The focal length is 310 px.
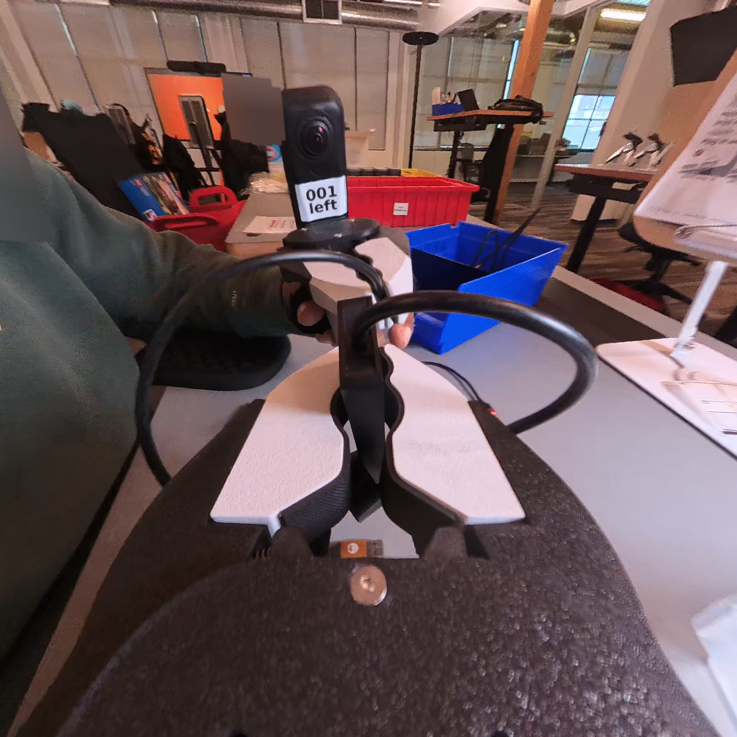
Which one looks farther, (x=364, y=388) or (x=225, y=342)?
(x=225, y=342)

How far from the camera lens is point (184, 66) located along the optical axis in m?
4.567

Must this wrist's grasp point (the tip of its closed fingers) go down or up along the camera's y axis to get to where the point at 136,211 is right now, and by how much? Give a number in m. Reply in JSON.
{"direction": "up", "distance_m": 0.490}

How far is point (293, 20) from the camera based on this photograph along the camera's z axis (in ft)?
15.879

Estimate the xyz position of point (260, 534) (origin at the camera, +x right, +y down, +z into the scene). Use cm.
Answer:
(-2.1, 3.3, 6.1)

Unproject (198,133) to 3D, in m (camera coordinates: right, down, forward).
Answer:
(-1.309, -1.810, 2.377)

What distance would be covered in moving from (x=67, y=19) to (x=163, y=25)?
1226 mm

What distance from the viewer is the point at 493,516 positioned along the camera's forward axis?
0.064 m

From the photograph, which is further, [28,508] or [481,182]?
[481,182]

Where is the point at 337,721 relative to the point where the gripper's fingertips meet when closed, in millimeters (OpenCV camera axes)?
(-3, 51, -107)

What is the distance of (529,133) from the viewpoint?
4.885 metres

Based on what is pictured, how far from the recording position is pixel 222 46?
4.993 meters

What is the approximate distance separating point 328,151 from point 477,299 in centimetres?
20.7

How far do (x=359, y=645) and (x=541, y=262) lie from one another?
0.522 meters

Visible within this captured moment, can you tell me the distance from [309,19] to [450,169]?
3.666 metres

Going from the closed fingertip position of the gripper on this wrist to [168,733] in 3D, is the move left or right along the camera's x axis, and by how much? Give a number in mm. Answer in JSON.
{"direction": "left", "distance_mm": 23}

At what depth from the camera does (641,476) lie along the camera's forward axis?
26.9 cm

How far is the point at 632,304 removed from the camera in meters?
0.555

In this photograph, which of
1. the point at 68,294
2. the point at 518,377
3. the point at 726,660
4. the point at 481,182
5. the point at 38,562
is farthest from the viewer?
the point at 481,182

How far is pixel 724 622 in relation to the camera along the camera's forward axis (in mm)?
150

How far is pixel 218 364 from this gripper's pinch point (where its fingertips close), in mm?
273

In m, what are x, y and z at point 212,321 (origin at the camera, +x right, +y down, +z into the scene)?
(-0.195, -0.059, 0.386)

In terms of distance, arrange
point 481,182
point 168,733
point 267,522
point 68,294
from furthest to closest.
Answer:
point 481,182 > point 68,294 > point 267,522 > point 168,733

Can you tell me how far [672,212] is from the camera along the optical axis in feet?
1.072

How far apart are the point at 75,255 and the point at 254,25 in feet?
23.850

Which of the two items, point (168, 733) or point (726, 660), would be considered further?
point (726, 660)

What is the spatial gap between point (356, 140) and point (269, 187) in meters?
0.424
